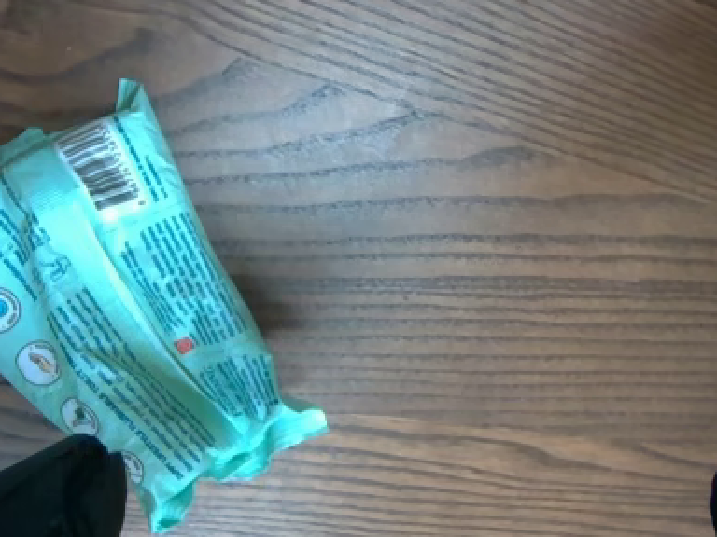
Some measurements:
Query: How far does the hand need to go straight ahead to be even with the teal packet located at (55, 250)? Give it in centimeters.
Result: 7.8 cm
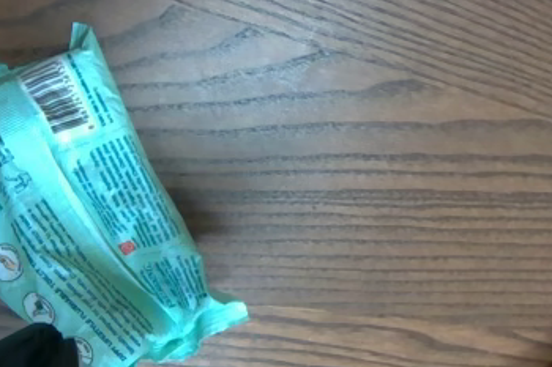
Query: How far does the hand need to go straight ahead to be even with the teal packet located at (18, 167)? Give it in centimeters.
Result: 7.8 cm
